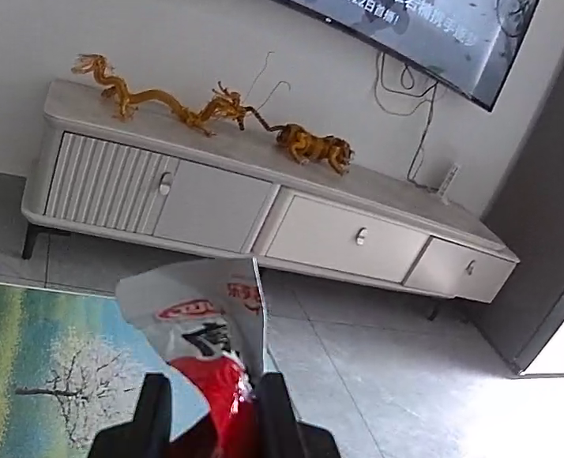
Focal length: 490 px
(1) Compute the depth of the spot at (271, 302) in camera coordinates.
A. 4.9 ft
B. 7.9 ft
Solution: A
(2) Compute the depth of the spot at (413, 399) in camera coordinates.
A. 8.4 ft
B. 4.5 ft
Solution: B
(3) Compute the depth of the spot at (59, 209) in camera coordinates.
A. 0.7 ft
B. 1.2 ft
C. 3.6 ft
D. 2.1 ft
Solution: C
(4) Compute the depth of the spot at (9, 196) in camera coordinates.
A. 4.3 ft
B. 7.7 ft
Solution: A
